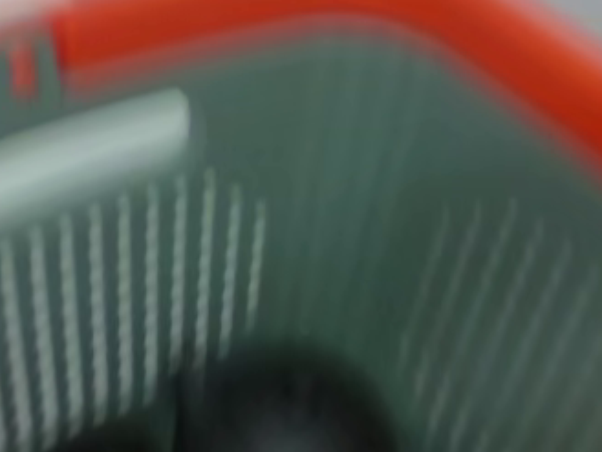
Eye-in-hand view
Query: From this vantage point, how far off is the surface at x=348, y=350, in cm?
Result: 42.8 centimetres.
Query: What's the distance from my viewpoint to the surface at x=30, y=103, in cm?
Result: 30.1 centimetres.
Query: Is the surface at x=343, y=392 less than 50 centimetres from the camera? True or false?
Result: True.
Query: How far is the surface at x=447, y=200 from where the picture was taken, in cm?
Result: 36.2 centimetres.
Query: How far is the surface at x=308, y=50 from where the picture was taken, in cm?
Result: 33.9 centimetres.
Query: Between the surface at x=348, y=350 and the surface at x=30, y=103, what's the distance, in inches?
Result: 7.0 inches.
